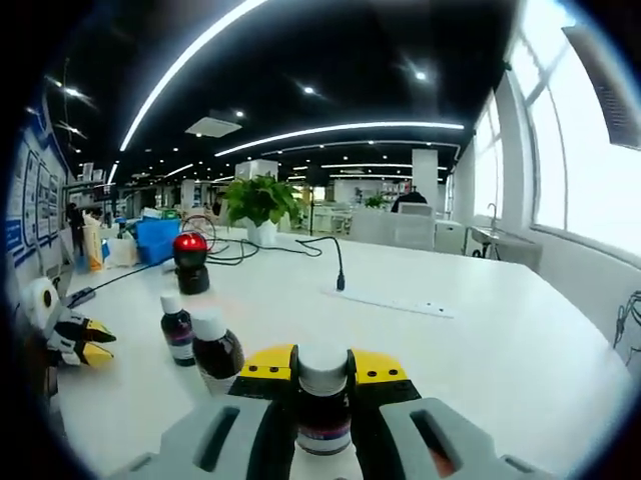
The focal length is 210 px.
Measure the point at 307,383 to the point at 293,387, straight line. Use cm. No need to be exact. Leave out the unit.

2

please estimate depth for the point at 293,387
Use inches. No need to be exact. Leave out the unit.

3

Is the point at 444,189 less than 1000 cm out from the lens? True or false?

true

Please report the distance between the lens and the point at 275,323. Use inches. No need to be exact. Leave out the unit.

13

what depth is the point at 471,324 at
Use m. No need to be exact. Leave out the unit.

0.31

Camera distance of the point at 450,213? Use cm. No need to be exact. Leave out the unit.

519

